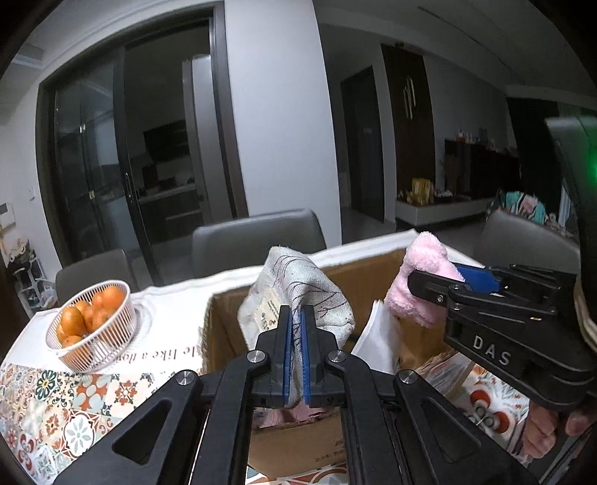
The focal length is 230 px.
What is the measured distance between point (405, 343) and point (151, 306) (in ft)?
1.716

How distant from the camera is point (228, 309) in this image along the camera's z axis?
0.217 metres

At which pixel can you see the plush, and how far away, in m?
(427, 253), 0.142 m

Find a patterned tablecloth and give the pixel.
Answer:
(56,403)

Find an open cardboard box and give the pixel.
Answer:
(366, 269)

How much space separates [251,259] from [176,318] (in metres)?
0.259

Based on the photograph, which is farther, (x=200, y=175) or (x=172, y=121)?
(x=172, y=121)

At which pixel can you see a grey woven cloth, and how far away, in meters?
(299, 295), 0.122 meters

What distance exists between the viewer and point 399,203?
236.1 cm

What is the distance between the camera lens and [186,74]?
3.570ft

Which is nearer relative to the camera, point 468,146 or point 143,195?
point 468,146

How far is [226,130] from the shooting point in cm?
112.8

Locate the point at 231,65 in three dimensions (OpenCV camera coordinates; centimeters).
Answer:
(-37.4, -109.3, 95.5)

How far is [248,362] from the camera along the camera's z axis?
7.5 cm

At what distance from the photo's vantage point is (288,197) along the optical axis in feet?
4.469

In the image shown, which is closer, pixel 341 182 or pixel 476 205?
pixel 476 205

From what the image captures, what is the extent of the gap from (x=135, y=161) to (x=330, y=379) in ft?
12.535

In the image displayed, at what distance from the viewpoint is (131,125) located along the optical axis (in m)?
2.343

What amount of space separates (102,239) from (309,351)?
5.879 ft

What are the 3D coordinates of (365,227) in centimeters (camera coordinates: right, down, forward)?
(86.9, -32.6, 276.7)

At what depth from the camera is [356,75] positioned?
2.340m
